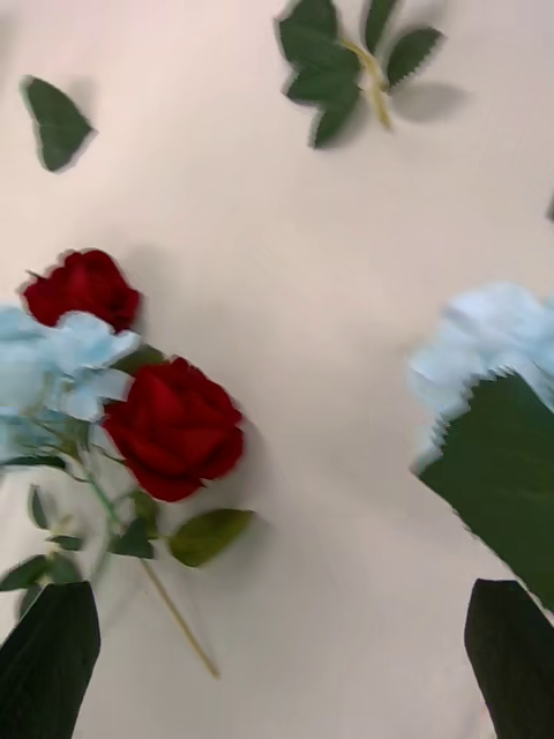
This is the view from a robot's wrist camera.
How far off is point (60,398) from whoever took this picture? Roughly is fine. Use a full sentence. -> Point (60,398) sits 30 centimeters from the camera.
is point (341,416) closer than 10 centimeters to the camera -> no
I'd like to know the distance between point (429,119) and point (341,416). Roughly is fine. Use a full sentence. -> From point (429,119) to point (341,416) it is 18 centimeters.
